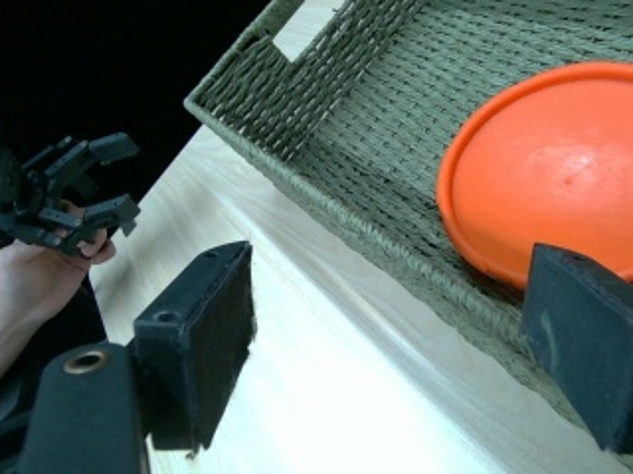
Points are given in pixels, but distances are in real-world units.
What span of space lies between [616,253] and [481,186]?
0.08 metres

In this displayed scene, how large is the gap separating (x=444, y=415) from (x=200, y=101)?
293 mm

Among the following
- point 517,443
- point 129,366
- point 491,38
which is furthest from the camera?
point 491,38

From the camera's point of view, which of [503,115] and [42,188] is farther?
[42,188]

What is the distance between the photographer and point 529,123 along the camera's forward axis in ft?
0.86

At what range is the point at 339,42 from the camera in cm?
38.8

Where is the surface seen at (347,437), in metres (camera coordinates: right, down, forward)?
(0.019, 0.125, 0.266)

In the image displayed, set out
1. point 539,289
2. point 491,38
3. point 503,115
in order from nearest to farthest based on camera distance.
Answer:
point 539,289, point 503,115, point 491,38

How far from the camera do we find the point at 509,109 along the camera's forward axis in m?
0.27

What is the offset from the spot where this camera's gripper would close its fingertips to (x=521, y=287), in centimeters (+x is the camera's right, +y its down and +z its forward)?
(9.2, 2.0, 10.9)

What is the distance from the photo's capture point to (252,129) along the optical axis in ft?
1.27

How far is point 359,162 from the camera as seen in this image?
0.37 metres

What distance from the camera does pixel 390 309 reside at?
28.9 centimetres

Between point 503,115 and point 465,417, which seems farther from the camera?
point 503,115

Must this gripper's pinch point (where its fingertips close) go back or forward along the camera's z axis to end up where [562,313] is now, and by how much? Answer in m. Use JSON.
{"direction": "back", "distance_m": 0.029}

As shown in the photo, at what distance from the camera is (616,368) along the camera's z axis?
6.7 centimetres

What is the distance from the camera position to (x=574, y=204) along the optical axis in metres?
0.23

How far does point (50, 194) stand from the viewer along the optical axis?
426 millimetres

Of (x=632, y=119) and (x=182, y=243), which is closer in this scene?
(x=632, y=119)

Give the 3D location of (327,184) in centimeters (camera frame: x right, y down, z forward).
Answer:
(1.0, -4.6, 38.0)

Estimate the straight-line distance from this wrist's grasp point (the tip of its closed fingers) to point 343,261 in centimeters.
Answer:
22.3

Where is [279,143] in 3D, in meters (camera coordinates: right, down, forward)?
(-0.034, -0.089, 0.409)

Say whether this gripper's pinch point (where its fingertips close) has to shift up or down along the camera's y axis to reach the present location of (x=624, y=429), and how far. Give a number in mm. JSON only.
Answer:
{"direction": "down", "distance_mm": 25}

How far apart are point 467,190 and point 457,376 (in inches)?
4.44

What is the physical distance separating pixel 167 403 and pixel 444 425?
204mm

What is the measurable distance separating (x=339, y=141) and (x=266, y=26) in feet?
0.37

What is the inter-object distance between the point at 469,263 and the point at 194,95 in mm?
249
